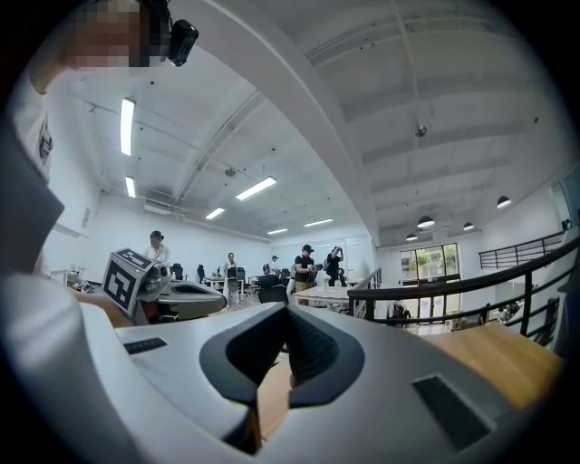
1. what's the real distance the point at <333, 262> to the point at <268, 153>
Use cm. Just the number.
365.1
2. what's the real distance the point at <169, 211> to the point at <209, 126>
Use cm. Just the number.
402.3
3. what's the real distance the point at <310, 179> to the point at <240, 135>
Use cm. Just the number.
242.3
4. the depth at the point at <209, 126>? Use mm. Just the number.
2040
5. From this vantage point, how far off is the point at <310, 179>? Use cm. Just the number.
416.7
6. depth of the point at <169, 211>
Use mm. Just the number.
4247
